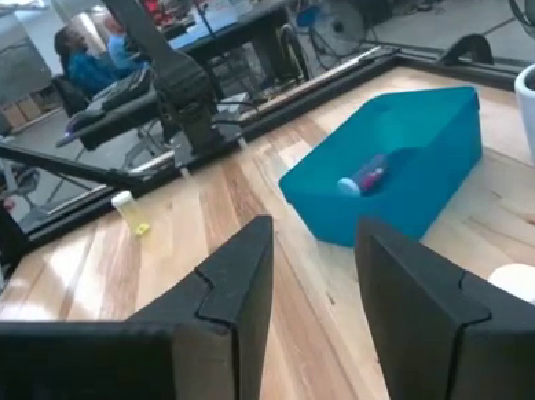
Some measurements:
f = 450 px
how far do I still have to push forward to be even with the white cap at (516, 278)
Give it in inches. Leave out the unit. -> 3.7
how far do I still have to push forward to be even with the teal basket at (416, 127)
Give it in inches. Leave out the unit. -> 14.6
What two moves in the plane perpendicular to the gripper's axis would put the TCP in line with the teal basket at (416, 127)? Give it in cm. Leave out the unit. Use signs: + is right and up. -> [14.5, -8.7]
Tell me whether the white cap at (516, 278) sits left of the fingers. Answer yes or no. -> no
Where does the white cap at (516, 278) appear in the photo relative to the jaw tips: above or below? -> below
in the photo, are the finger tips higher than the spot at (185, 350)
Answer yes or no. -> yes
